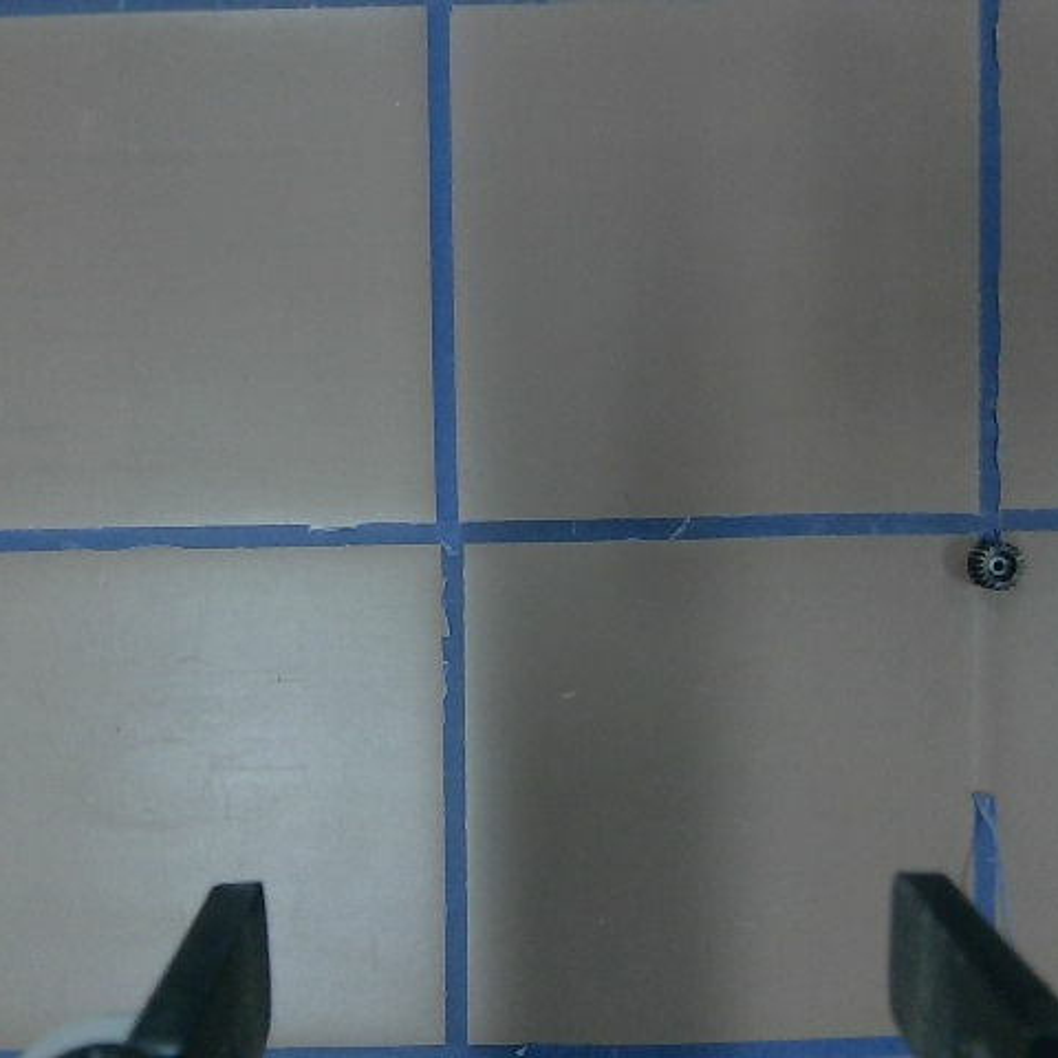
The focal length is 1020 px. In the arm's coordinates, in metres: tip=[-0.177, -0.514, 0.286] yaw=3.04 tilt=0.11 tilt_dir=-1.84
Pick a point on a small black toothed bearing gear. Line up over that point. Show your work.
Small black toothed bearing gear: at (995, 560)
Where the gripper would land: (514, 658)
Offset right in the image ≈ 0.214 m
Offset up in the image ≈ 0.041 m
Image right, in the arm's axes = (cos(yaw), sin(yaw)) = (cos(3.04), sin(3.04)) = (-0.995, 0.101)
Image up, in the arm's axes = (-sin(yaw), cos(yaw)) = (-0.101, -0.995)
Move = offset right × image right + offset up × image up = 0.214 × (-0.995, 0.101) + 0.041 × (-0.101, -0.995) = (-0.217, -0.019) m
Target = tip + move = (-0.177, -0.514) + (-0.217, -0.019) = (-0.394, -0.533) m
Length of the move = √((-0.217)² + (-0.019)²) = 0.218 m
Lined up before moving (within 0.02 m)? 0.218 ≥ 0.02, so no
